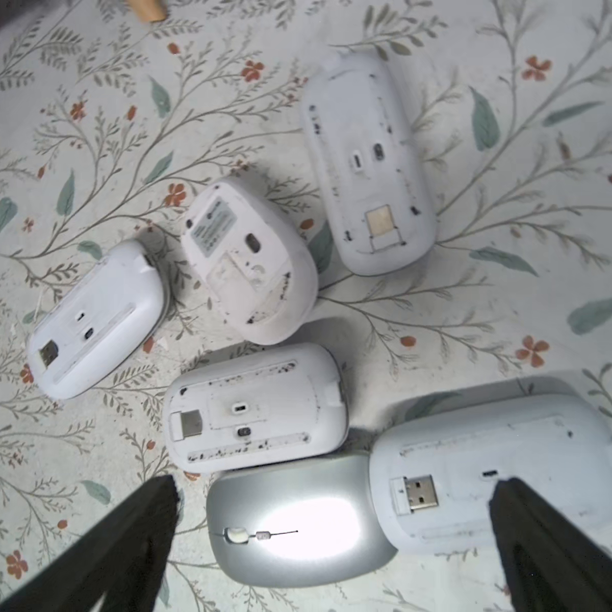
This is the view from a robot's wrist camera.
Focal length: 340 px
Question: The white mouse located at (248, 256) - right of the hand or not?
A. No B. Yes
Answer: A. No

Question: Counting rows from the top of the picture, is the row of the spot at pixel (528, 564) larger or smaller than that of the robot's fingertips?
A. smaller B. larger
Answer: B. larger

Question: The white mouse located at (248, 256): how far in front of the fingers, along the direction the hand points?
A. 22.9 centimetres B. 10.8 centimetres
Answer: B. 10.8 centimetres

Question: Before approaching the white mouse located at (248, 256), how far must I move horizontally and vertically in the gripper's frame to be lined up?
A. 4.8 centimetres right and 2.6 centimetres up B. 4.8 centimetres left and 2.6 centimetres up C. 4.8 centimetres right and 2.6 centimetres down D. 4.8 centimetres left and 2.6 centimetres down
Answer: B. 4.8 centimetres left and 2.6 centimetres up

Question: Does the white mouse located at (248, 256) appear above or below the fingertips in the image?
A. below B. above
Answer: B. above

